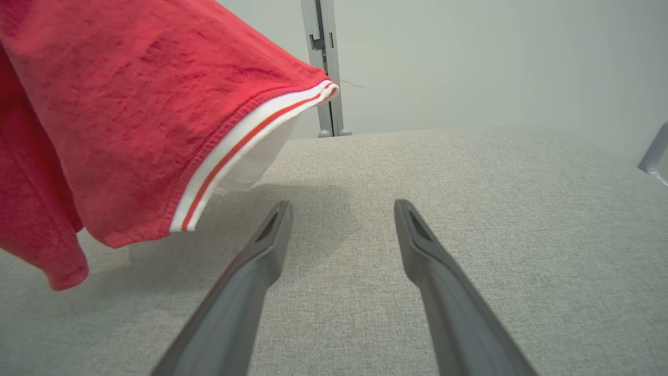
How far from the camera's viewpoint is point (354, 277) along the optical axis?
0.210m

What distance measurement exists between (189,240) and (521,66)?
86.5 centimetres

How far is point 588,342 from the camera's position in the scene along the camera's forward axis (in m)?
0.156

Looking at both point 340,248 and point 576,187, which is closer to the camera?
point 340,248

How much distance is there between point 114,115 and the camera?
145mm

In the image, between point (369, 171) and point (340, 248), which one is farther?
point (369, 171)

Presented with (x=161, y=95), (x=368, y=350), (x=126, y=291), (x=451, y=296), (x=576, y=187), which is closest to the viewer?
(x=451, y=296)

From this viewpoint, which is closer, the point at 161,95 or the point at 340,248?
the point at 161,95

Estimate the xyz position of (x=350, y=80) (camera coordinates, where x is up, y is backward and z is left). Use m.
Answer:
(0.301, -0.726, -0.048)

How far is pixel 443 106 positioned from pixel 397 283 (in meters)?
0.690

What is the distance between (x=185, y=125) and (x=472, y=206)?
0.263m

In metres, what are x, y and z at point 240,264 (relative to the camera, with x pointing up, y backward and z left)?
(-0.023, -0.077, 0.028)

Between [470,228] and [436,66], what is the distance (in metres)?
0.601

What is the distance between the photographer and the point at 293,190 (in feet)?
1.029

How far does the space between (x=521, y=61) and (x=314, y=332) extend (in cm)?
83.8

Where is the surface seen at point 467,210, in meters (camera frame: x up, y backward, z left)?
(-0.024, -0.260, -0.136)

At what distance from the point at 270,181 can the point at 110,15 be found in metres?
0.222

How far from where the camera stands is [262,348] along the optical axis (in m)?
0.176

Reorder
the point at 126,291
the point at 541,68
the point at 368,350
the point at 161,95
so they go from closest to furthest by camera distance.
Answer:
the point at 161,95, the point at 368,350, the point at 126,291, the point at 541,68

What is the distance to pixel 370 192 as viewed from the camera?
296mm

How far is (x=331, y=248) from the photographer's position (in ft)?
0.775

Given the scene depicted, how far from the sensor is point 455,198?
0.277 metres

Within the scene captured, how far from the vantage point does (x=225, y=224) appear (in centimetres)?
27.5
